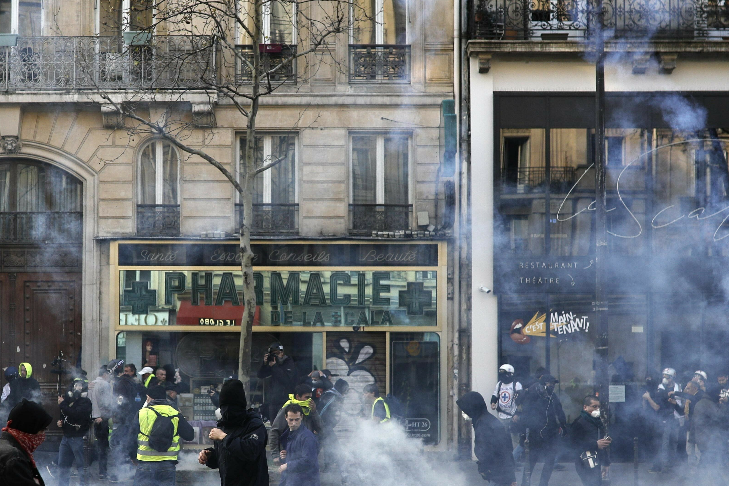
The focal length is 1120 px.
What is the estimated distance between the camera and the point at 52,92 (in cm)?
2065

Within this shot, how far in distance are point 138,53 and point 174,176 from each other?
2.39m

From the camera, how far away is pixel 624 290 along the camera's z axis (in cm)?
2004

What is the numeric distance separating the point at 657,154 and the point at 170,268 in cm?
890

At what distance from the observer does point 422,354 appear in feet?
68.0

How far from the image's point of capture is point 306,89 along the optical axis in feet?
69.4

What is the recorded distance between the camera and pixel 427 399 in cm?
2061

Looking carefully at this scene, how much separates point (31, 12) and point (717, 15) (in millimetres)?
12504

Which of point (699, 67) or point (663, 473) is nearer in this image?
point (663, 473)

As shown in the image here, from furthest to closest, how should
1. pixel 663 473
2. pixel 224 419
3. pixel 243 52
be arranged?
1. pixel 243 52
2. pixel 663 473
3. pixel 224 419

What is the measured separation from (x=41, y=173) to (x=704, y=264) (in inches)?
481

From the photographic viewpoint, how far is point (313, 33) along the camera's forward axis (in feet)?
68.5

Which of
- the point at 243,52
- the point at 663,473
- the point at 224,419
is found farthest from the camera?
the point at 243,52

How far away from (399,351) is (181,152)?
219 inches

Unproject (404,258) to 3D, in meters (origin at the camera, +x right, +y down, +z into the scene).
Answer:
(0.72, 0.29, 20.95)

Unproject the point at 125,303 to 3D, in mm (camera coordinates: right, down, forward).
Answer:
(-4448, 1124, 20518)

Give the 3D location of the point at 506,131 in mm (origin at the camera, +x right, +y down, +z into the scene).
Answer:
(2555, -2007, 20911)

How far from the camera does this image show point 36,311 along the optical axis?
2088cm

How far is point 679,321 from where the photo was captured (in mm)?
19809

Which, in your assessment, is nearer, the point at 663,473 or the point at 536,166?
the point at 663,473

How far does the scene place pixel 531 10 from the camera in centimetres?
2128

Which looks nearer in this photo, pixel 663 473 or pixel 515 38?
pixel 663 473

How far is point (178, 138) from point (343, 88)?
3.22 metres
